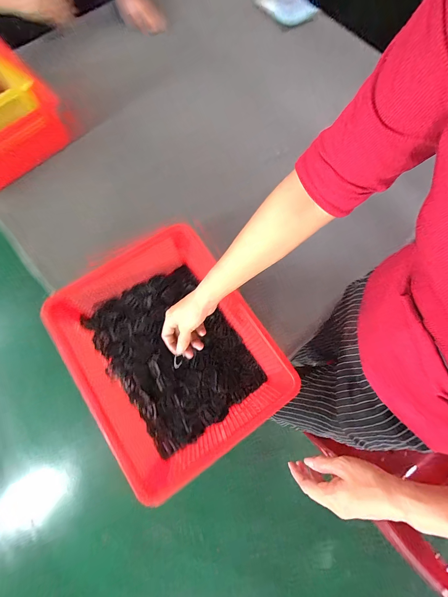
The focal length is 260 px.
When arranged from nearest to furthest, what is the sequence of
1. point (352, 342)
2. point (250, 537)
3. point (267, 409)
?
point (267, 409) < point (352, 342) < point (250, 537)

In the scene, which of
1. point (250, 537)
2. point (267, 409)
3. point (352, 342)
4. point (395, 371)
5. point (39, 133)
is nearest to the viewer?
point (395, 371)

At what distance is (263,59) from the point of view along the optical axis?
0.913 meters

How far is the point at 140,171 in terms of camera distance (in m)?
0.678

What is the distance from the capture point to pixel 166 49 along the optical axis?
877mm

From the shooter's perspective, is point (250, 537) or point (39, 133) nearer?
point (39, 133)

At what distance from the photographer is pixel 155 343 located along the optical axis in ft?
1.724

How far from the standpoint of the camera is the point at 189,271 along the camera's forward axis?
22.82 inches

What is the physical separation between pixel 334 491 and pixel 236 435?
0.492 ft

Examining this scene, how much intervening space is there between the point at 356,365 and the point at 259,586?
1170 millimetres

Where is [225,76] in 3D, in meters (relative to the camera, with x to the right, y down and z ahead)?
(0.007, -0.857, 1.004)

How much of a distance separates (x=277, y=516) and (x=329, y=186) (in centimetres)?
142.2

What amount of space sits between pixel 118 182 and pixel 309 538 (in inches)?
57.83

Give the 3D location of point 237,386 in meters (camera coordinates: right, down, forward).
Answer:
(0.026, 0.177, 0.521)

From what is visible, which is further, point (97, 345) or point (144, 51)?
point (144, 51)

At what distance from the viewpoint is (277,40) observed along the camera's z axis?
0.890 m

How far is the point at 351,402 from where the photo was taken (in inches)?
17.60

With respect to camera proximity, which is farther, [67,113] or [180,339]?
[67,113]

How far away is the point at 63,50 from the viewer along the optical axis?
0.867 metres

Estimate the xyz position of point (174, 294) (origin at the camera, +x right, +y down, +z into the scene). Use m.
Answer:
(-0.106, -0.009, 0.562)

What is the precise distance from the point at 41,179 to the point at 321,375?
2.657ft

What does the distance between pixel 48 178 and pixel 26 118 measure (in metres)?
0.128

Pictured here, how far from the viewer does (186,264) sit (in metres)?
0.567
